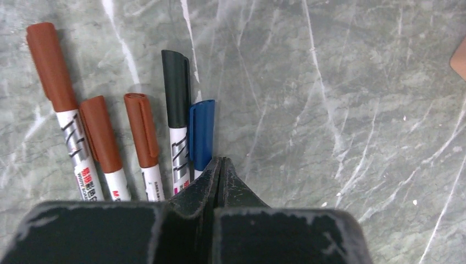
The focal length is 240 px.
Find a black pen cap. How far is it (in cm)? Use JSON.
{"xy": [175, 62], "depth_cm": 12.4}
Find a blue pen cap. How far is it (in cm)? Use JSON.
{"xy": [203, 108], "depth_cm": 13.3}
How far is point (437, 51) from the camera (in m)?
0.166
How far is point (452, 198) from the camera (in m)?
0.201
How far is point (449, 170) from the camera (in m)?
0.194
